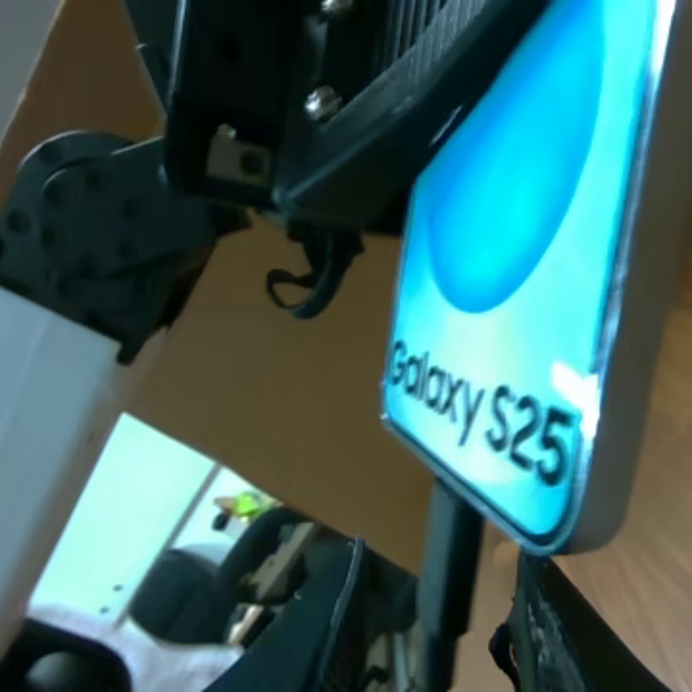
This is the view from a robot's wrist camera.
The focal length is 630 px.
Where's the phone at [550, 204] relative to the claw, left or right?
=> Right.
